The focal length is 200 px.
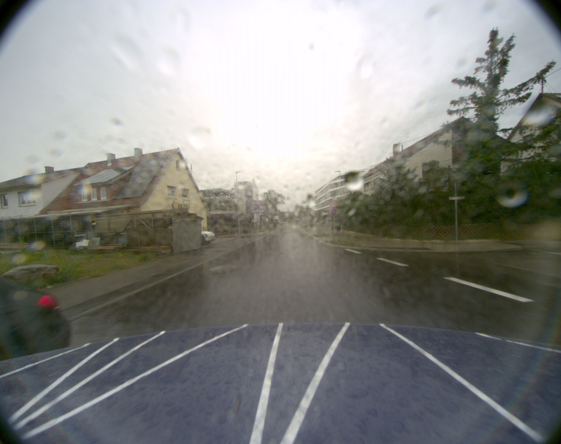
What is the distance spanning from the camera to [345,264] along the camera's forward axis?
780cm

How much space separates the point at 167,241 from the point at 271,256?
19.5ft

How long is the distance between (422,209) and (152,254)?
1538 cm

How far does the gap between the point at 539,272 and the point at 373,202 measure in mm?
9421

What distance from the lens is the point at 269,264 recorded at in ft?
27.1

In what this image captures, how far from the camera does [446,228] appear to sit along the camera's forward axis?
1243 centimetres

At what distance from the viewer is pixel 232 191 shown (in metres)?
76.6

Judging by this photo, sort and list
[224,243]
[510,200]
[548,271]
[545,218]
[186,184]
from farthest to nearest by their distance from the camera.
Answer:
[186,184] → [224,243] → [545,218] → [510,200] → [548,271]

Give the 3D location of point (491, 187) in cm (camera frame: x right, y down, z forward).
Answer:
(1038, -181, 974)

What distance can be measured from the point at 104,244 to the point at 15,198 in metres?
17.6

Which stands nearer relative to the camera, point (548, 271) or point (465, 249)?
point (548, 271)

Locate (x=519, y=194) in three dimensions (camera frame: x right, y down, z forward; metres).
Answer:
(10.80, -1.36, 8.95)

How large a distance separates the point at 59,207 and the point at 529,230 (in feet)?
113

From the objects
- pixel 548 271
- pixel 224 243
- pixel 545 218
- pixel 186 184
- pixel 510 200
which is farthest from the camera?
pixel 186 184

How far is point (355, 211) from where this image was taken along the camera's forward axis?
54.7ft

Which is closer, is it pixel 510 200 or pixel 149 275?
pixel 149 275

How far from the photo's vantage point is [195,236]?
12.9m

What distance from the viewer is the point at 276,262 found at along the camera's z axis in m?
8.43

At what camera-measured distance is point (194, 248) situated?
41.6 ft

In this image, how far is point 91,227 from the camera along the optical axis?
1270 cm

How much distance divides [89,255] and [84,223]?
3218 mm

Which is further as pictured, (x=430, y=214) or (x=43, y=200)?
(x=43, y=200)

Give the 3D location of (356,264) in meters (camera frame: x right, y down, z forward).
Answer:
(2.93, 1.56, 7.72)
